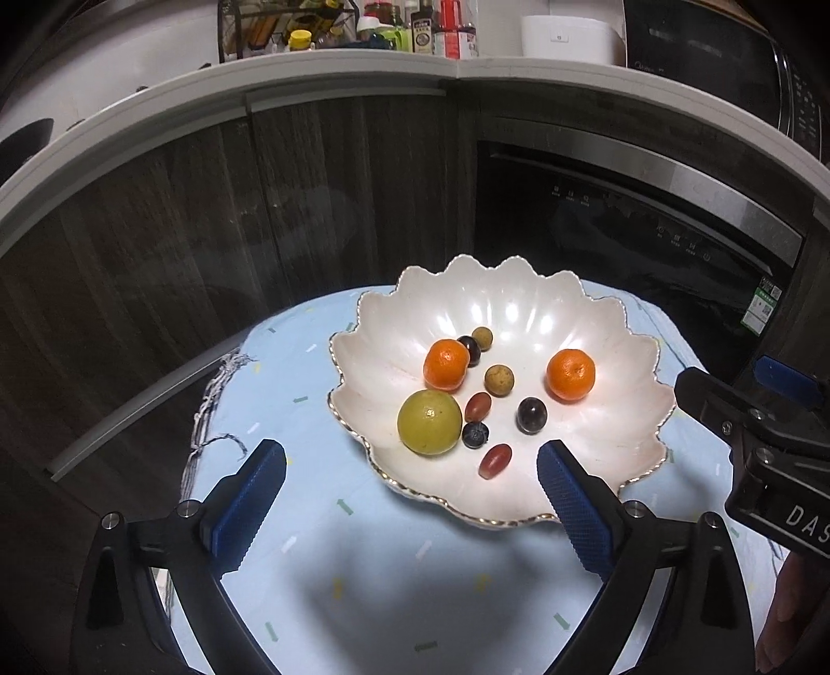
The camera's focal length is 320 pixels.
Q1. Depth from the camera, the white scalloped bowl located at 534,315 as reference: is the green round fruit located at 430,422 farther or closer?
A1. closer

Q2. In the picture, is the white scalloped bowl located at 534,315 further left or further right than the light blue cloth located at 356,577?
A2. right

Q3. To reach the light blue cloth located at 356,577, which is stationary, would the white scalloped bowl located at 534,315 move closer to the camera or farther from the camera?
A3. closer

Q4. Estimate the width of the green round fruit located at 430,422: is it below 20 millimetres? Write 1 for yes and 0 for no.
A4. 0

Q5. To put the white scalloped bowl located at 534,315 at the green round fruit located at 430,422, which way in the frame must it move? Answer with up or down.
A5. down

